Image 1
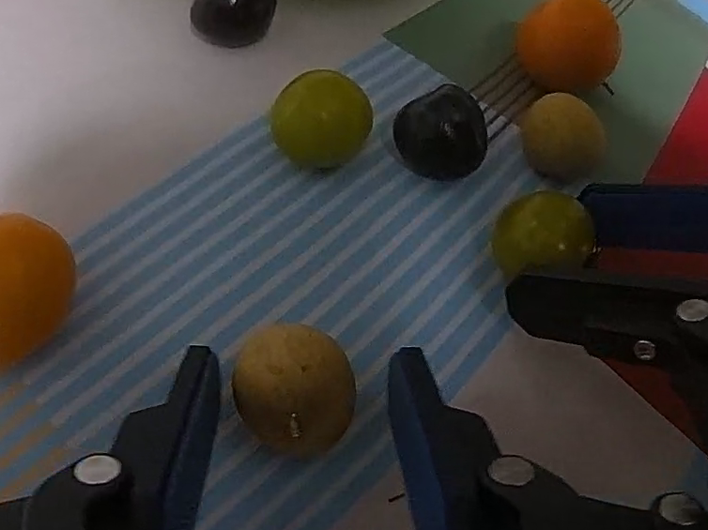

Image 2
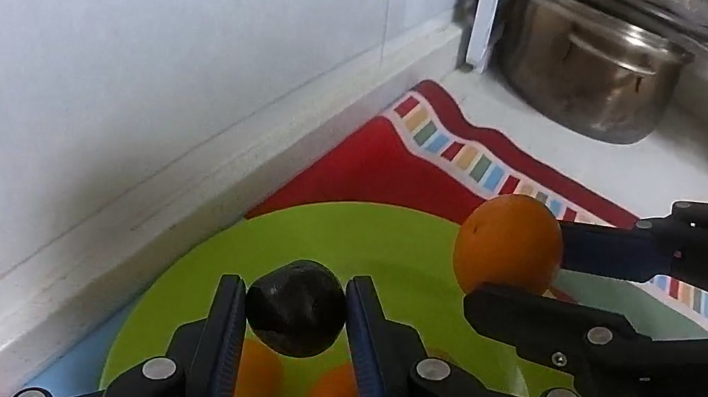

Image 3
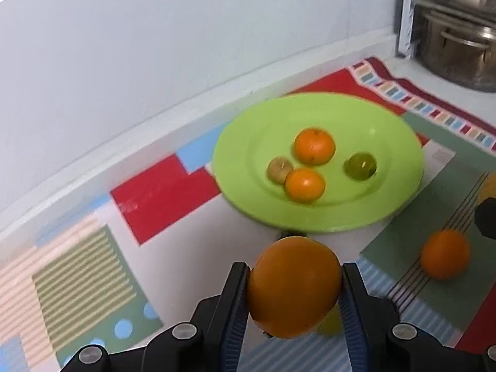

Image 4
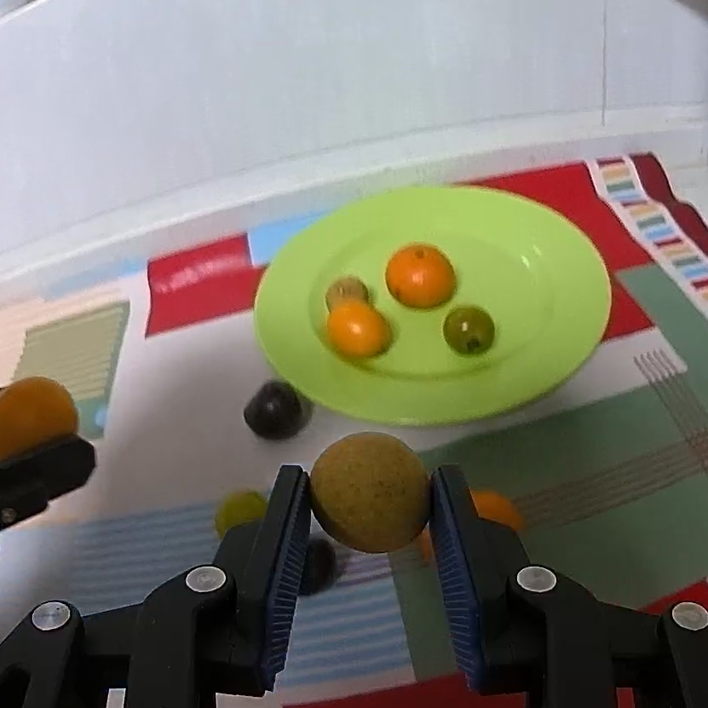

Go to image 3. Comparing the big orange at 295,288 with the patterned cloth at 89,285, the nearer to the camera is the big orange.
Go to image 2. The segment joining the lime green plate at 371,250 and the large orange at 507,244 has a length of 9.8 cm.
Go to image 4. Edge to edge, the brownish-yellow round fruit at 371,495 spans 2.5 cm.
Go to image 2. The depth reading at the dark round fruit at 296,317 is 10.9 cm.
